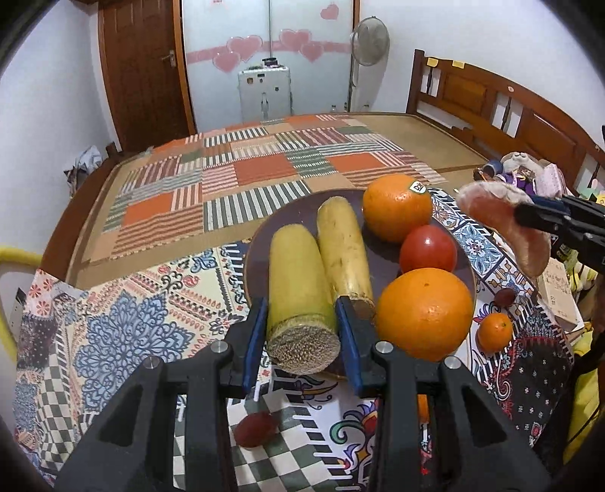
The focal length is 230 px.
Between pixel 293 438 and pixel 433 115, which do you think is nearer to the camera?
pixel 293 438

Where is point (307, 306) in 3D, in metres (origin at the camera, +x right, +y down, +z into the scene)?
(0.002, 0.031, 0.111)

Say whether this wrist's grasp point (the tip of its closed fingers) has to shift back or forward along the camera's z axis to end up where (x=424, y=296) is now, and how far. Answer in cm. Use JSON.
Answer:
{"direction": "back", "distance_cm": 1.9}

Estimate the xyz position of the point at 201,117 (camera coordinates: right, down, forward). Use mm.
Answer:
(-854, -1057, 1609)

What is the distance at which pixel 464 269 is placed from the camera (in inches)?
6.66

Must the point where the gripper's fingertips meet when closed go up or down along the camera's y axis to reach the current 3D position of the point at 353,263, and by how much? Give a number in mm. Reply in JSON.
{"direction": "up", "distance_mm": 22}

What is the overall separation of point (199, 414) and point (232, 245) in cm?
19.6

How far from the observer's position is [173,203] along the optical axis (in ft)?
1.965

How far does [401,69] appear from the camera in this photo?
1.274m

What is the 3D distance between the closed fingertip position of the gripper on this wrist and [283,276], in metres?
0.020

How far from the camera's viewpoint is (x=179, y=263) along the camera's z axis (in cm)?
21.5

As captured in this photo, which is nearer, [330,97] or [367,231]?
[367,231]

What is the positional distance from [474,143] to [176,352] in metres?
1.535

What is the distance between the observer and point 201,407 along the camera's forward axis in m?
0.048

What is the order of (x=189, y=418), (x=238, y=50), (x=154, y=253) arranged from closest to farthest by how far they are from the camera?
(x=189, y=418), (x=154, y=253), (x=238, y=50)

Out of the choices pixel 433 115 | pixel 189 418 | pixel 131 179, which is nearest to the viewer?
pixel 189 418

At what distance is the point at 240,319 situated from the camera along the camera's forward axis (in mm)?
172

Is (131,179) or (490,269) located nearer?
(490,269)

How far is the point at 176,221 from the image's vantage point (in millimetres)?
540

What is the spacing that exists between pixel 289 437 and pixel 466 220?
0.308 metres

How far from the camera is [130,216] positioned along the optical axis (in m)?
0.569

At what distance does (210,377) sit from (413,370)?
65 millimetres

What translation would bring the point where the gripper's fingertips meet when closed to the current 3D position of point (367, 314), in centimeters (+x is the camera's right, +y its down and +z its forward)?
(4.1, 1.0, 0.8)

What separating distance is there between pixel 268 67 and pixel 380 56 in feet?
2.813

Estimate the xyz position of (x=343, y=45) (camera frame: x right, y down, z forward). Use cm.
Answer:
(36.5, -178.9, 151.0)

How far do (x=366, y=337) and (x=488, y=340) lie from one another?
137mm

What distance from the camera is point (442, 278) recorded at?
0.388ft
